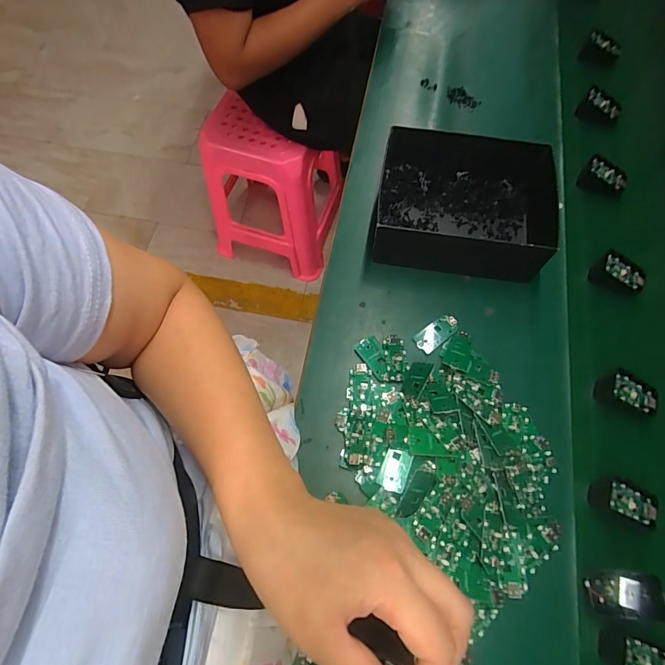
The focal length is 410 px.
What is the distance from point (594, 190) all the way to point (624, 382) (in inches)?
13.87

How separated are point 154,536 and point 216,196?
1171 millimetres

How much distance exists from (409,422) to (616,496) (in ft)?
0.808

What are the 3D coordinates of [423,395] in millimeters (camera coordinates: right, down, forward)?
(113, 78, 507)

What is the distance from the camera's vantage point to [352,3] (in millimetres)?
783

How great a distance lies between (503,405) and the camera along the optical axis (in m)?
0.514

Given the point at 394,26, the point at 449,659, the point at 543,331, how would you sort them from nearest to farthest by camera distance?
the point at 449,659
the point at 543,331
the point at 394,26

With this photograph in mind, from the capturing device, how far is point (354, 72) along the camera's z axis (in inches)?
35.41

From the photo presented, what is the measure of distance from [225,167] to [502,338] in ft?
2.879

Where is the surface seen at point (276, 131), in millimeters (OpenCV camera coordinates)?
(-142, -514, 1043)

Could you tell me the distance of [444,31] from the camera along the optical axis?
833 mm

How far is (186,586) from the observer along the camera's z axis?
9.38 inches

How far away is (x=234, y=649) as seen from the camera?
258mm

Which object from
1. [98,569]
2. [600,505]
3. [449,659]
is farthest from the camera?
[600,505]

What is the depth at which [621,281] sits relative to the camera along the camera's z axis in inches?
23.10

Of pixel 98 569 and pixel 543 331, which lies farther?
pixel 543 331

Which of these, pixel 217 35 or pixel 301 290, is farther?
pixel 301 290

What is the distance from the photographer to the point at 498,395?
1.715ft

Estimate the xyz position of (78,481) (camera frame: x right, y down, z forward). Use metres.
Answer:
(-0.096, 0.057, 0.155)

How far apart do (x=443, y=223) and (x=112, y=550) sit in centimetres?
60.9

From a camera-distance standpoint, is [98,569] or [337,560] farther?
[337,560]

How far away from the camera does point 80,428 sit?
0.552 ft

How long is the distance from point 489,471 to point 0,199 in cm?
49.0
